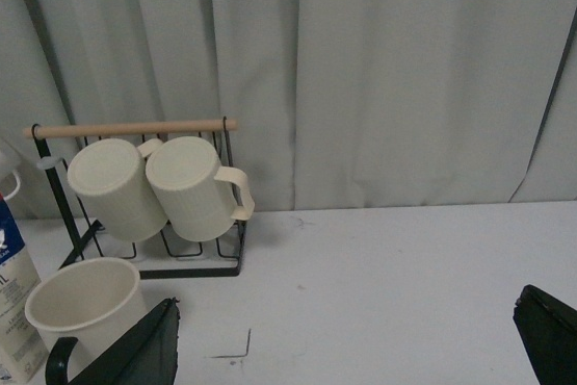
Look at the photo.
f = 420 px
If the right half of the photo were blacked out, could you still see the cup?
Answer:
yes
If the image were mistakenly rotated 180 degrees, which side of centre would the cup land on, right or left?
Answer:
right
